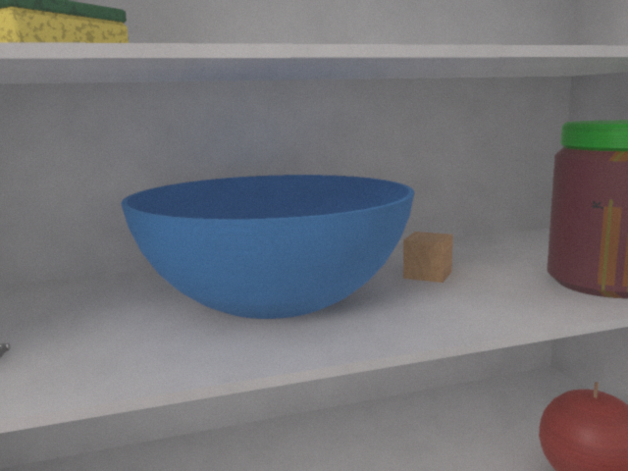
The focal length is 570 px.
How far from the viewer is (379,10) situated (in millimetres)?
432

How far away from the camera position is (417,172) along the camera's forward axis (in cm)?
46.9

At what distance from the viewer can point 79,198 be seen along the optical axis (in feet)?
1.30

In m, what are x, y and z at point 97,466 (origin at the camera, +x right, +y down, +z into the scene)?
(-0.159, 0.169, 0.418)

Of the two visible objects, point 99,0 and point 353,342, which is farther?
point 99,0

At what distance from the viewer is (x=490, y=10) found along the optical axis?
18.06 inches

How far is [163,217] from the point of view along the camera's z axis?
0.27 metres

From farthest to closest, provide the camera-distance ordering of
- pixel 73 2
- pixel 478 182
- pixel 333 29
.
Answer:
pixel 478 182 > pixel 333 29 > pixel 73 2

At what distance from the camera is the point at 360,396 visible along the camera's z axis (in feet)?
1.63

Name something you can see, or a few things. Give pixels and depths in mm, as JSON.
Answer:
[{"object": "cube", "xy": [428, 256], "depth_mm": 372}, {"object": "bowl", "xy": [269, 249], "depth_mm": 263}]

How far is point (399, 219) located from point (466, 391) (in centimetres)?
27.6

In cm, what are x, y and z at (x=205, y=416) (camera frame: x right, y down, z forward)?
(-8.7, 14.6, 45.8)

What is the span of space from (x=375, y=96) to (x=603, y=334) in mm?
280

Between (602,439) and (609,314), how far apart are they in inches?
3.79

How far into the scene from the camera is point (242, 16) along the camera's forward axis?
15.89 inches

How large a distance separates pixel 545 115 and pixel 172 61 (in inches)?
14.68

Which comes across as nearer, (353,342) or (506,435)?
(353,342)

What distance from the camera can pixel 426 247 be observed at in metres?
0.37
